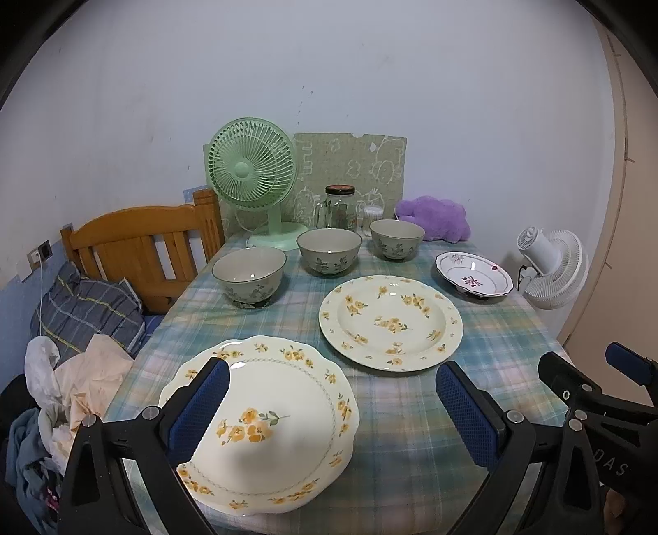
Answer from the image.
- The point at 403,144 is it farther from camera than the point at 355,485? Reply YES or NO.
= YES.
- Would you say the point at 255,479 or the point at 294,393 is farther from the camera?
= point at 294,393
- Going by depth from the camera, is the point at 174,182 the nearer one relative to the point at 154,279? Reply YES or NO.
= YES.
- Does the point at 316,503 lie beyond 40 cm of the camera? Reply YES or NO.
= NO.
